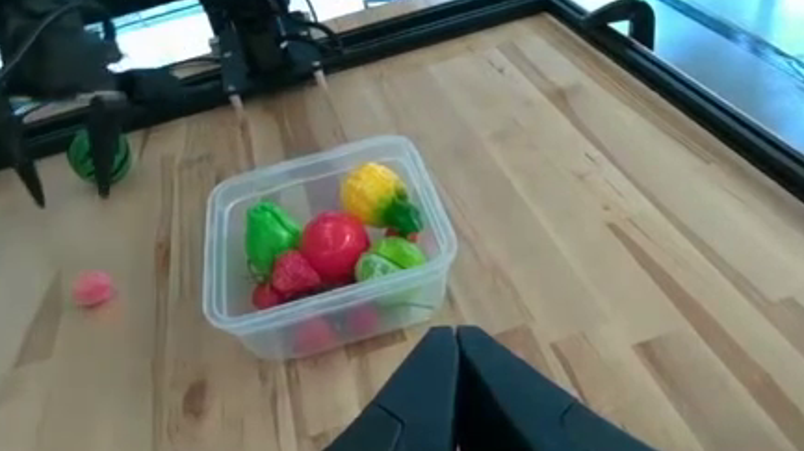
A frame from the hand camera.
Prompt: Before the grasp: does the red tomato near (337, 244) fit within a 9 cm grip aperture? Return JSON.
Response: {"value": true}

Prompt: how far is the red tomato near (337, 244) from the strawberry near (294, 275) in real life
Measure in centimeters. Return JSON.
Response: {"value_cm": 3.9}

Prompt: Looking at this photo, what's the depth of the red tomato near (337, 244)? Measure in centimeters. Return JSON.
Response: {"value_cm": 44.0}

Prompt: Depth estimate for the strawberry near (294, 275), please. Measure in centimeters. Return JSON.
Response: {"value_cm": 44.1}

